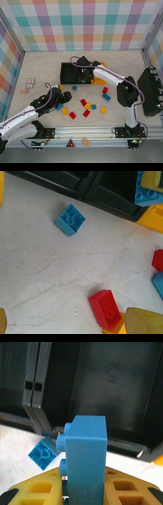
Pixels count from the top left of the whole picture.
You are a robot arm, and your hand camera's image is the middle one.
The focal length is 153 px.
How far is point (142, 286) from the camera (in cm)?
30.4
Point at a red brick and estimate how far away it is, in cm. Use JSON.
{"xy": [106, 306], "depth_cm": 22.5}
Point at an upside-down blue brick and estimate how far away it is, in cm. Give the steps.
Pixel: (70, 219)
Endpoints: (61, 230), (79, 211)
Span in pixels = sqrt((79 - 61)**2 + (230 - 211)**2) = 26 px
Actual span ~ 3.7 cm
Distance = focal length * actual span / span in pixels = 153 * 3.7 / 26 = 21.8 cm
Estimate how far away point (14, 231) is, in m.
0.194
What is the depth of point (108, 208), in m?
0.240
